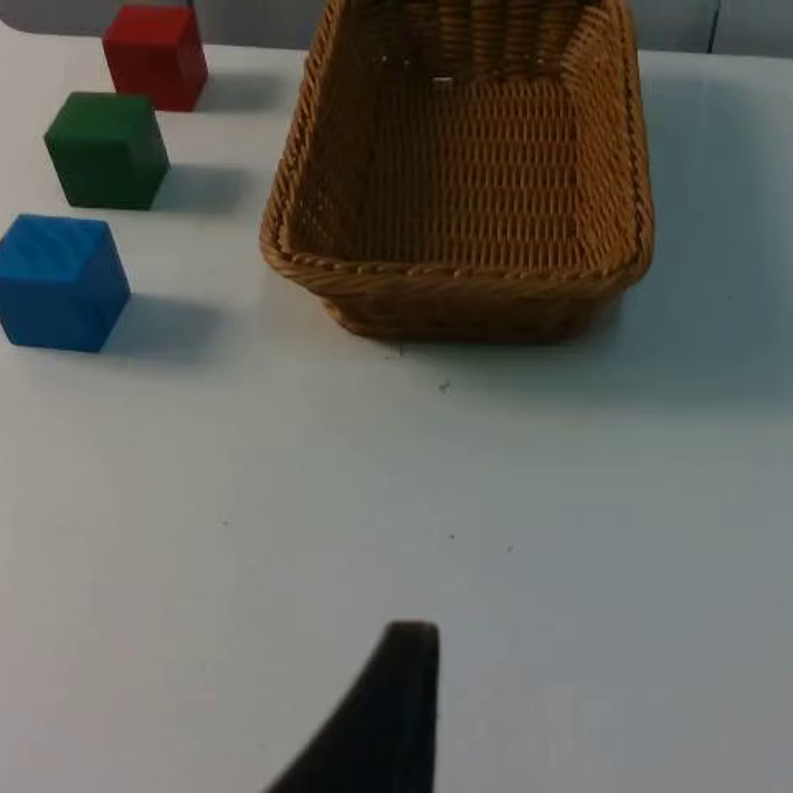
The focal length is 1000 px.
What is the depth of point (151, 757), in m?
0.394
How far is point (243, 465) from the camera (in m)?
0.488
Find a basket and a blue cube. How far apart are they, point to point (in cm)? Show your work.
Basket: pixel (460, 199), depth ~ 61.6 cm
Blue cube: pixel (53, 276), depth ~ 50.2 cm
Difference in the image plane ~ 20.9 cm
Depth difference = 61.6 - 50.2 = 11.4 cm
Straight-line distance = sqrt(difference in the image plane**2 + depth difference**2) = sqrt(20.9**2 + 11.4**2) = 23.8 cm
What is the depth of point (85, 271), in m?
0.511
